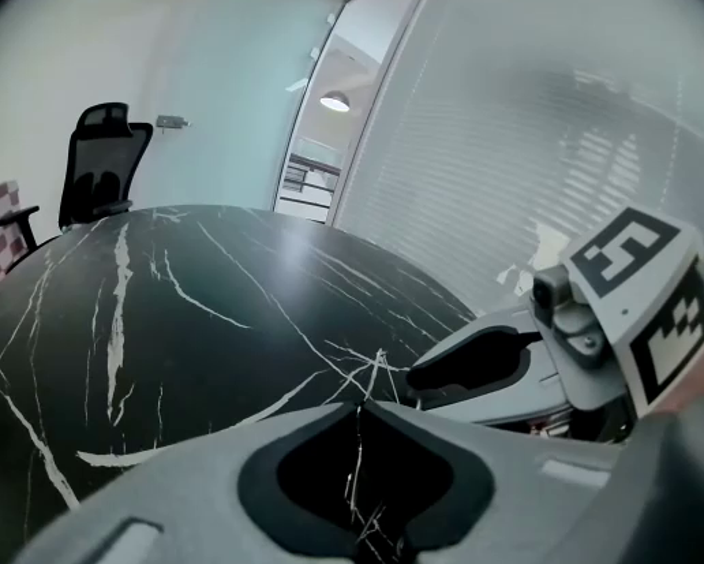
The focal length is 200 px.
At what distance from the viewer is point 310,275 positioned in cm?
31.1

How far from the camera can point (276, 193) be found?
5.190 ft

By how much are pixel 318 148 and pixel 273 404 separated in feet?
7.97

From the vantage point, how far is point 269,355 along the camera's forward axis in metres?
0.16

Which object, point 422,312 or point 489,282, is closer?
point 422,312

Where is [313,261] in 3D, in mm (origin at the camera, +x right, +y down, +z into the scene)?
(-68, -36, 360)

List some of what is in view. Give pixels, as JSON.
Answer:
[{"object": "black office chair", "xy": [100, 159]}]

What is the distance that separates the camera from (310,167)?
1.90m

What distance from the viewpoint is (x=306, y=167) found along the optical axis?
6.182 ft

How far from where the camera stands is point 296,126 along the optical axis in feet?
4.56

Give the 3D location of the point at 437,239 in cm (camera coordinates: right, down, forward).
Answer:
(24.1, -12.4, 55.9)

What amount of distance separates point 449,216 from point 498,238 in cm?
14.7

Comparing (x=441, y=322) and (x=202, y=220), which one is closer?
(x=441, y=322)

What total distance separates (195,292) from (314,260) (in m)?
0.21

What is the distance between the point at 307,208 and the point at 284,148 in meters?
0.75

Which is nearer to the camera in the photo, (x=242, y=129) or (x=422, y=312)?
(x=422, y=312)

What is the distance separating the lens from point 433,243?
0.57 meters

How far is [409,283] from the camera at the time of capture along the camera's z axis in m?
0.42
